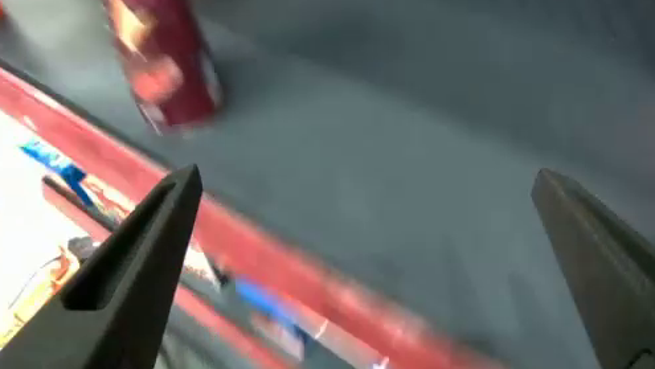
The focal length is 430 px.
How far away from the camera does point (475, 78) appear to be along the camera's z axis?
14.16 inches

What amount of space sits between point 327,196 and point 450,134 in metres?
0.106

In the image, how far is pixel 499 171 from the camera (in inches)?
11.60

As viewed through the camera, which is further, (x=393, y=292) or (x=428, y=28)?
(x=428, y=28)

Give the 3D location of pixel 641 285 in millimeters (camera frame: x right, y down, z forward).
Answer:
(60, 19, 79)

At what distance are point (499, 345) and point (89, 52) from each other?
0.430 metres

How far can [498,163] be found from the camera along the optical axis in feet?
0.981

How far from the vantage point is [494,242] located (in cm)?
26.1

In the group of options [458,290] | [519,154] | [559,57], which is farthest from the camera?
[559,57]

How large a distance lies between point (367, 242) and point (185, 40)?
0.171m

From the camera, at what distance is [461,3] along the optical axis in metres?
0.433

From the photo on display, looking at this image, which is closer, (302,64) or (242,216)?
(242,216)

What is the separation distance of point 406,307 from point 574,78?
0.252m

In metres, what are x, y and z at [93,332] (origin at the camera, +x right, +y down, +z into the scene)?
(-0.038, 0.024, 0.071)

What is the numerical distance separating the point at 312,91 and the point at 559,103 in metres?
0.196

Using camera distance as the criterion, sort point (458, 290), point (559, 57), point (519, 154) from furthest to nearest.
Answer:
point (559, 57) → point (519, 154) → point (458, 290)

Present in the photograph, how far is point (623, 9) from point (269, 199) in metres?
0.361

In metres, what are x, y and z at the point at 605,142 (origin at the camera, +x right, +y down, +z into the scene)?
(0.201, -0.031, 0.304)

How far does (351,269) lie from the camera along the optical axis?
257mm

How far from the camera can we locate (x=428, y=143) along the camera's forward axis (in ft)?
1.035

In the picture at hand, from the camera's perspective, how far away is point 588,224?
0.314 ft

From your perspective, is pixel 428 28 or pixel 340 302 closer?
pixel 340 302

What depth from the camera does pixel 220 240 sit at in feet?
0.969
